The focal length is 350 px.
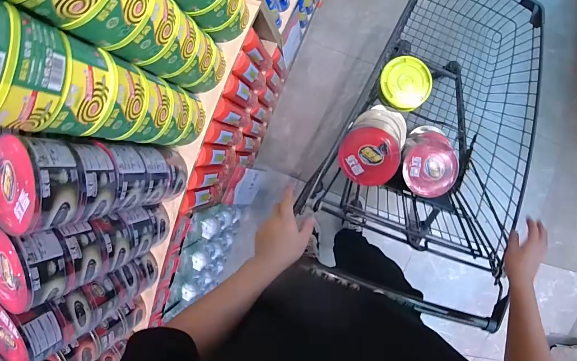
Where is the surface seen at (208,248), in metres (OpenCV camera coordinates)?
(-0.269, 0.232, 1.125)

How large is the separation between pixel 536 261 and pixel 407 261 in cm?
97.9

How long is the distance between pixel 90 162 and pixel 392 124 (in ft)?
2.180

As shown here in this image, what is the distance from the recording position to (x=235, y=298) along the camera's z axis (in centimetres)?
47.2

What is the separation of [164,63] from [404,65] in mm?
596

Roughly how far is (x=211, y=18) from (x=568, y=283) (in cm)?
191.2

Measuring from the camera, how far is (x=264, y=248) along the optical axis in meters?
0.553

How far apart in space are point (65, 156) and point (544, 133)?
185.6cm

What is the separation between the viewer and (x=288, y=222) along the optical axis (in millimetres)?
564

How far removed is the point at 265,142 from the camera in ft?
4.982

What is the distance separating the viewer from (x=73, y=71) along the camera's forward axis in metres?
0.355

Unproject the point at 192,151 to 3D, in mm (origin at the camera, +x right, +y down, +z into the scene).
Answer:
(-236, -65, 823)

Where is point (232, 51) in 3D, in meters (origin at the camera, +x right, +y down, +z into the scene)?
(-0.142, -0.312, 0.795)

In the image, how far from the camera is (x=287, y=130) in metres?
1.520

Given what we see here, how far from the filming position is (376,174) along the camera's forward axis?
746 mm

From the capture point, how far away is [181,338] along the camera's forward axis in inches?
15.74

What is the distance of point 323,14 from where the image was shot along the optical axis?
1.418 m
